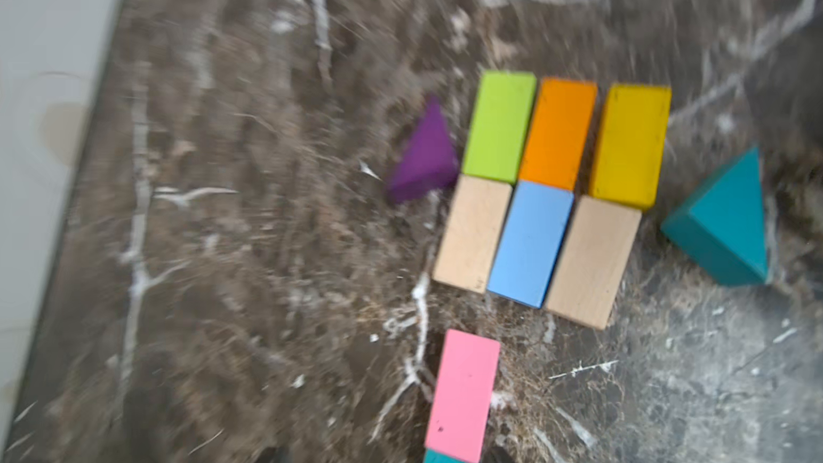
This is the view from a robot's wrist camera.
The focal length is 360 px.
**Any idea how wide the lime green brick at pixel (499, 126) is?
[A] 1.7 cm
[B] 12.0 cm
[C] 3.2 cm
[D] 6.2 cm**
[C] 3.2 cm

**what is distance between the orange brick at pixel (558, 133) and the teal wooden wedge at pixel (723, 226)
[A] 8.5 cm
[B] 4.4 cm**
[A] 8.5 cm

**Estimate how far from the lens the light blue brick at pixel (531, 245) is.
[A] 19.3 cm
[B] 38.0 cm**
[A] 19.3 cm

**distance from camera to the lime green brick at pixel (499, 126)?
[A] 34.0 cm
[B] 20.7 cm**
[B] 20.7 cm

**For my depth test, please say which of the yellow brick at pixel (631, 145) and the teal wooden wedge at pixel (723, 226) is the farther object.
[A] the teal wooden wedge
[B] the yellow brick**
[B] the yellow brick

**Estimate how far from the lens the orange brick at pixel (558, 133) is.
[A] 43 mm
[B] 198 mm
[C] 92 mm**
[B] 198 mm

